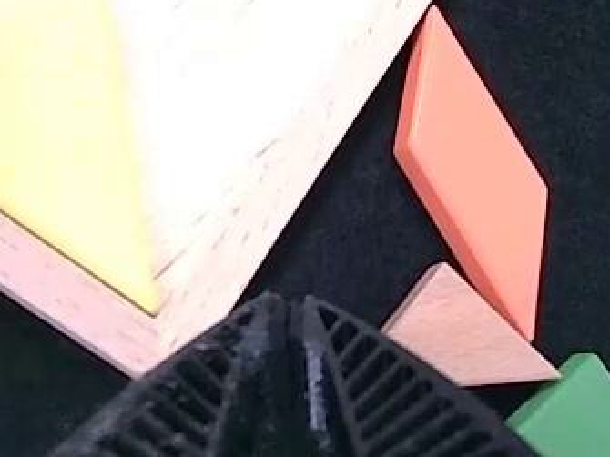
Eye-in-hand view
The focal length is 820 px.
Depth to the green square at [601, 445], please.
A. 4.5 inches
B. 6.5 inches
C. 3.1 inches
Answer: B
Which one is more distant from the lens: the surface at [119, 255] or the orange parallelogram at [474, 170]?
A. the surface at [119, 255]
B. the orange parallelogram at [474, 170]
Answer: B
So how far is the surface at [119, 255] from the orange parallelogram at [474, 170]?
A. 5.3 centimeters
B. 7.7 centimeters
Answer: B
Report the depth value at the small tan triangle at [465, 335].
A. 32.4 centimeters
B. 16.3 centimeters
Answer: B
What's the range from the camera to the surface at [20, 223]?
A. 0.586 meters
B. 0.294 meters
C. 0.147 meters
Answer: C
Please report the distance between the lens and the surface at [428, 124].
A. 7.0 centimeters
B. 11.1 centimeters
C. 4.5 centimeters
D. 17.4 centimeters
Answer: D
